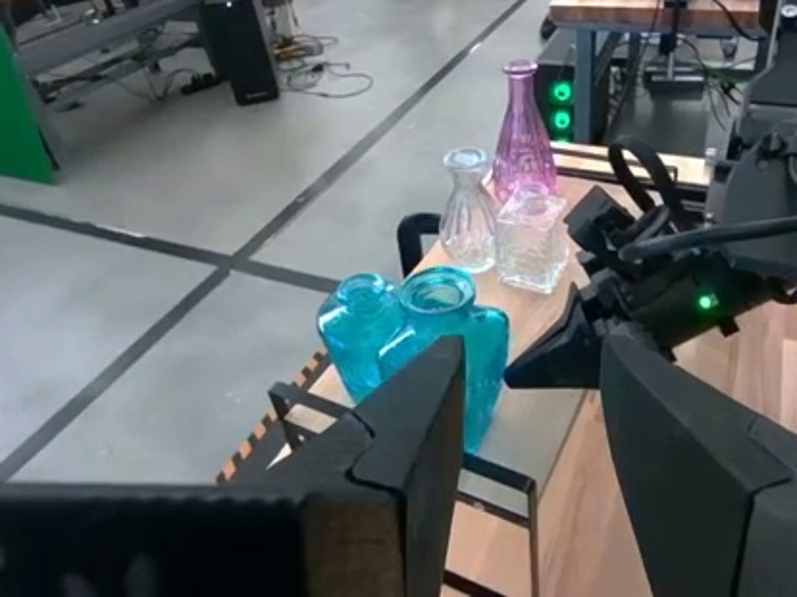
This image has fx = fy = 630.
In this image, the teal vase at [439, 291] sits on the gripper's left.
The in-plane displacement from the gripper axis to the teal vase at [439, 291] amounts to 0.038 m left and 0.093 m down.
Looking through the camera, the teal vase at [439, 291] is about 0.374 m away.
